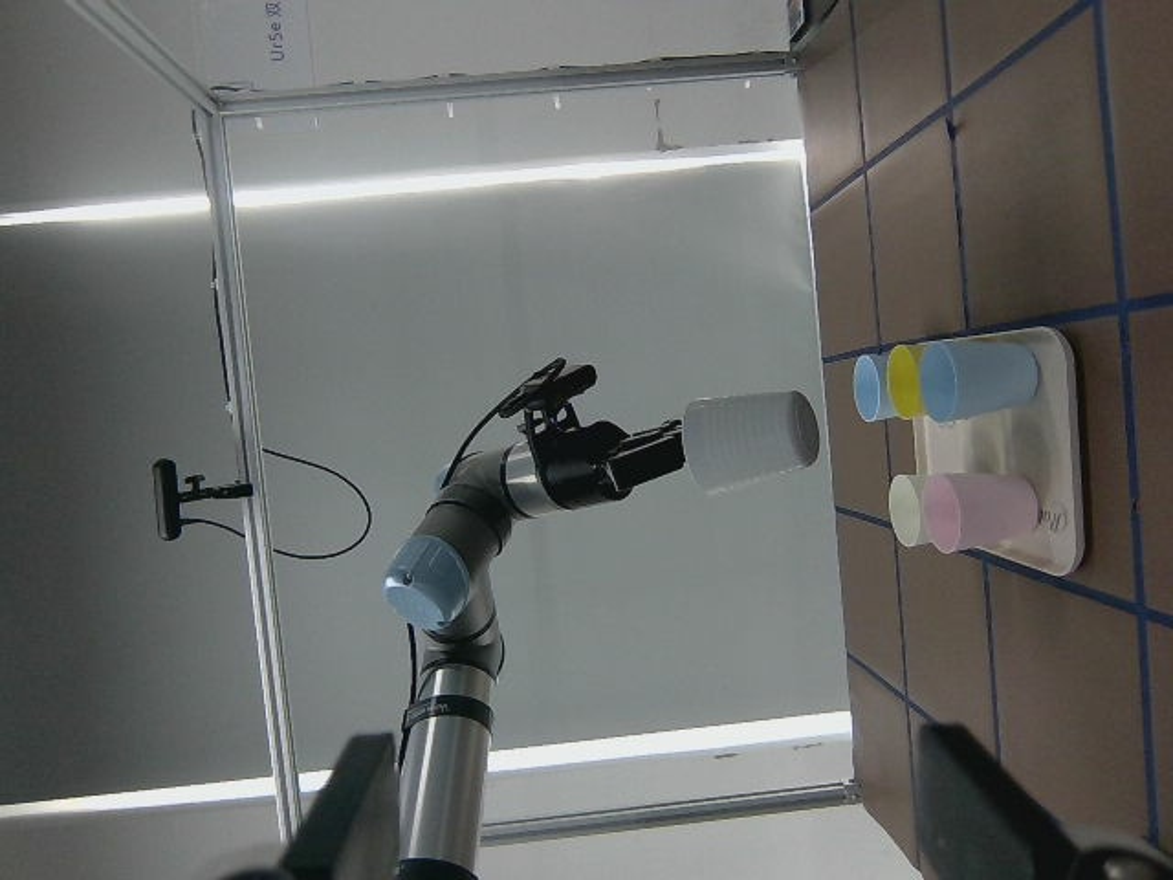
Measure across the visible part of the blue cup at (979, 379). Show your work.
True size ≈ 6.6 cm
Opposite edges: (979, 341), (979, 413)
Apparent size = 413 − 341 = 72 px
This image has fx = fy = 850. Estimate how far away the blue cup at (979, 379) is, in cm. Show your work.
Distance from the camera = focal length × true size ÷ apparent size = 850 × 6.6 ÷ 72 = 77.9 cm
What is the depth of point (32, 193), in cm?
249.6
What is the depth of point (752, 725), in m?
2.660
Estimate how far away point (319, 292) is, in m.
2.602
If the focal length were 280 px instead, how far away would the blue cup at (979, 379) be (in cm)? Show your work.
Distance from the camera = focal length × true size ÷ apparent size = 280 × 6.6 ÷ 72 = 25.7 cm
